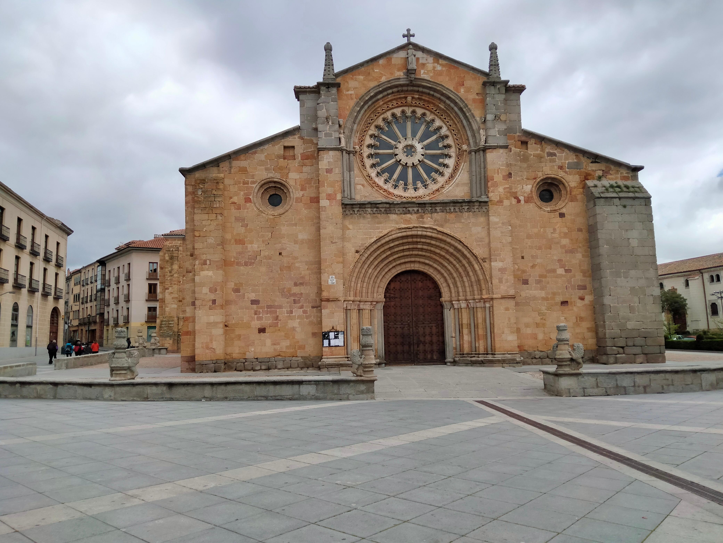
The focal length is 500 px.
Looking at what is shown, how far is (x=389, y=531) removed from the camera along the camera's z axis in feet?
11.7

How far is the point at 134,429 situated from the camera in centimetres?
757

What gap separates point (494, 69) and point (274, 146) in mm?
8543

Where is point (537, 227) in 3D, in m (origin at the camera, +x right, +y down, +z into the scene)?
(6.36, -1.59, 18.25)

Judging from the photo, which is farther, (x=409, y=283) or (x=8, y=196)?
(x=8, y=196)

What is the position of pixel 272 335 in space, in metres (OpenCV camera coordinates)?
(-3.06, 2.18, 17.30)

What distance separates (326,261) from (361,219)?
202 cm

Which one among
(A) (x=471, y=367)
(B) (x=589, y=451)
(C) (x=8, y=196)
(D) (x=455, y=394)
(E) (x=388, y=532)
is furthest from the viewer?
(C) (x=8, y=196)

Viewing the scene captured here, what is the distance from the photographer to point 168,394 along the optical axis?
1106cm

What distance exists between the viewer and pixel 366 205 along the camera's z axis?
17750mm

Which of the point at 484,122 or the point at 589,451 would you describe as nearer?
the point at 589,451

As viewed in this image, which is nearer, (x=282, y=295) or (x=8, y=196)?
(x=282, y=295)

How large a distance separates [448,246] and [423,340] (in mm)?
3607

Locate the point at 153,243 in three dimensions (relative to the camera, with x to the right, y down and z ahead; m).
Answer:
(-21.37, -2.87, 51.91)

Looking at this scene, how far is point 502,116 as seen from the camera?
59.9 ft

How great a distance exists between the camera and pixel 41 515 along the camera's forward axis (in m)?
3.94

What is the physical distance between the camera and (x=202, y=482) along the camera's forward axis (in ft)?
15.7

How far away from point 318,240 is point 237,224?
286 cm

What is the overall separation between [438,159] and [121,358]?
503 inches

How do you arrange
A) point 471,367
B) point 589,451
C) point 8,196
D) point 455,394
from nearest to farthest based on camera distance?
point 589,451, point 455,394, point 471,367, point 8,196

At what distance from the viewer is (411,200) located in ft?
59.3

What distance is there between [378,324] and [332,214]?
429cm

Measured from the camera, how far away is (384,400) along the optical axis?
10.9 m
